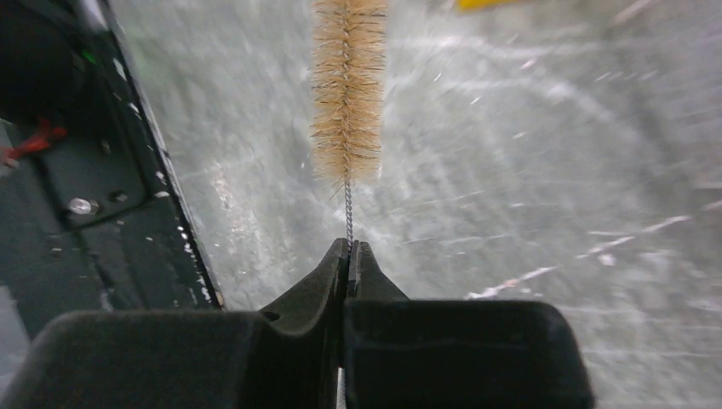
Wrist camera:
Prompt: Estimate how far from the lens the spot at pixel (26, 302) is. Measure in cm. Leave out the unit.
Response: 23.9

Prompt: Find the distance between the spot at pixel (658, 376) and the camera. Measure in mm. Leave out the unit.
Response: 256

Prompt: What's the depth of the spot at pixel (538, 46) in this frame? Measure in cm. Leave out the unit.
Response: 24.9

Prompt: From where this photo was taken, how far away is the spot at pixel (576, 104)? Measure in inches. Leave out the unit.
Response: 9.9

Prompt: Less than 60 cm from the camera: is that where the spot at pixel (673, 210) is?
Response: Yes.

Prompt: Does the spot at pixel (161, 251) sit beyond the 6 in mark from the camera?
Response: Yes.

